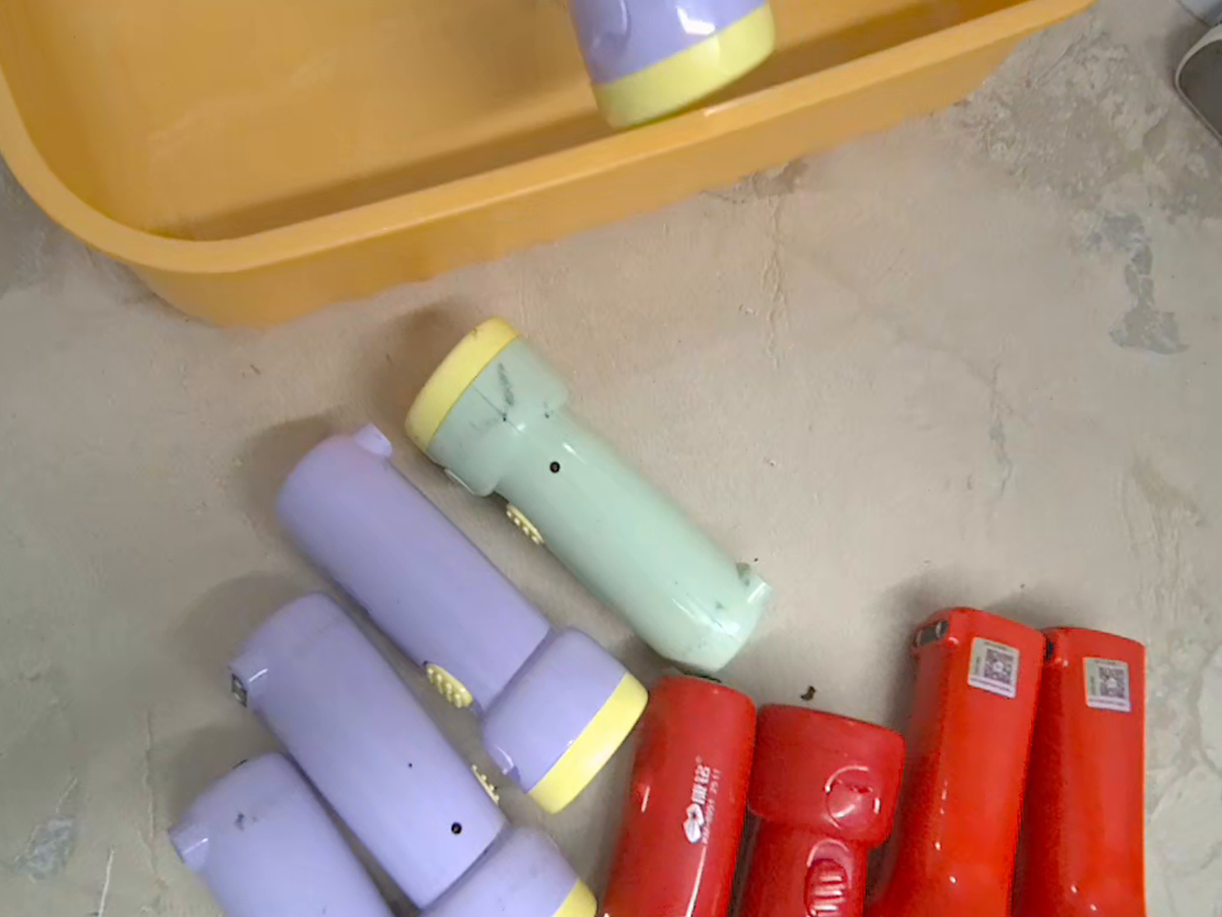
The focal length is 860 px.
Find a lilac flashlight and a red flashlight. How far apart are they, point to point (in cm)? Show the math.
Lilac flashlight: at (560, 701), depth ≈ 23.7 cm
Red flashlight: at (824, 759), depth ≈ 24.6 cm
Offset across the image ≈ 7.8 cm
Depth offset = 24.6 − 23.7 = 0.9 cm
Straight-line distance = √(offset across the image² + depth offset²) = √(7.8² + 0.9²) = 7.9 cm
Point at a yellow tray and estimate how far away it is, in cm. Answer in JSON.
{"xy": [273, 54], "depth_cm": 29.3}
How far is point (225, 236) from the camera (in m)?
0.280
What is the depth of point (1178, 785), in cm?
30.5
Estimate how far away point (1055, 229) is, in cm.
33.3
